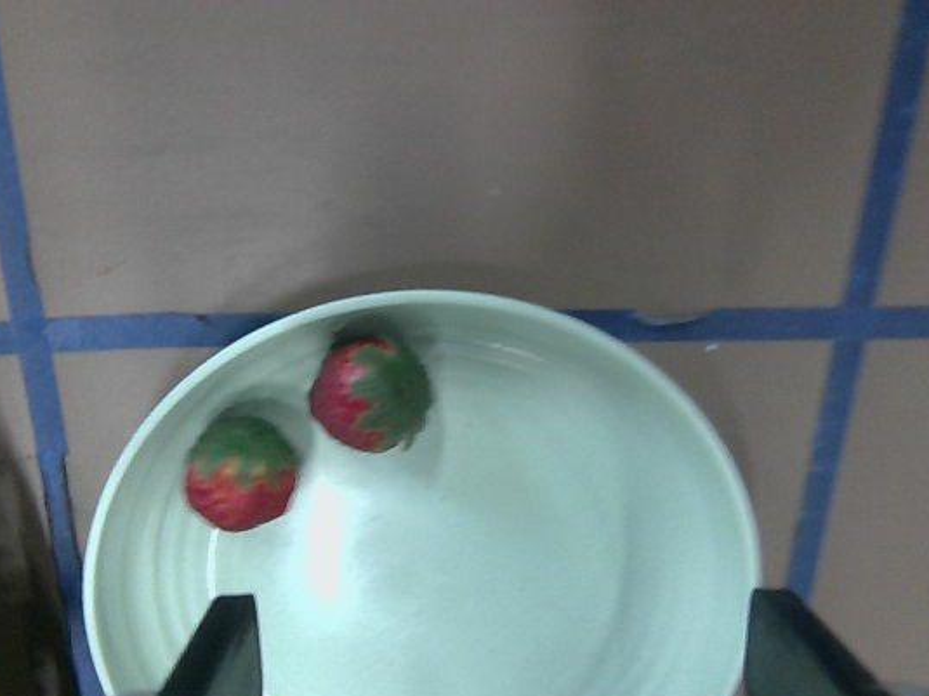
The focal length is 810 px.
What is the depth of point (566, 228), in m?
0.223
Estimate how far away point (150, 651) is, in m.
0.247
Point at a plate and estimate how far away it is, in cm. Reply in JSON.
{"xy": [504, 599], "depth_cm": 25.7}
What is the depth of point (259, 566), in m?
0.250
